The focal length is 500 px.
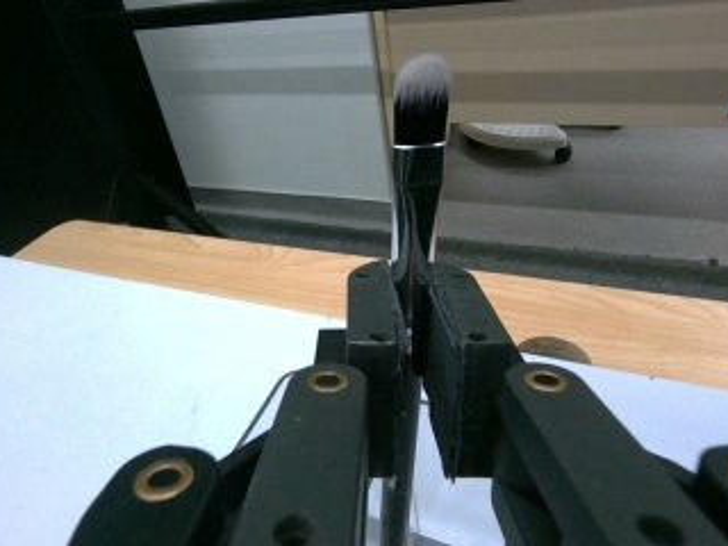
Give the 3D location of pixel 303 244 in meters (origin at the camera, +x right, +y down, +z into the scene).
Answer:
(-0.183, -0.086, 1.506)

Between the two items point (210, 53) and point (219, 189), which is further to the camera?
point (219, 189)

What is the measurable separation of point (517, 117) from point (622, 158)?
0.624m

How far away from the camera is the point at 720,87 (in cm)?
105.7

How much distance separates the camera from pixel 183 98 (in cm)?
156.8

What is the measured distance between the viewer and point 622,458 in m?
0.055

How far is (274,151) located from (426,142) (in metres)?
1.553

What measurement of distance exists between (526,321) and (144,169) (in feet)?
4.660

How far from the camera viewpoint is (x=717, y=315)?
325 millimetres

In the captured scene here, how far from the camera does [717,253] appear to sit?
1.243 meters

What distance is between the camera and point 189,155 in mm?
1701

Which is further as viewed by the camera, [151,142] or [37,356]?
[151,142]

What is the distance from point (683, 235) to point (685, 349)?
1.207 m

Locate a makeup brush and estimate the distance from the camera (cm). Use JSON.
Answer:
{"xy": [417, 146], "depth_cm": 8.8}

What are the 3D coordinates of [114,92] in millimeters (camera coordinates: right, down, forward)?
(-675, -490, 1330)

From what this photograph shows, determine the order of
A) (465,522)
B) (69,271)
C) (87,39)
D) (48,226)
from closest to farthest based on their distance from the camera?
1. (465,522)
2. (69,271)
3. (87,39)
4. (48,226)

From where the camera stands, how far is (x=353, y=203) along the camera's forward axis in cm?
163.9

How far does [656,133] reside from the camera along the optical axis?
1.778 metres
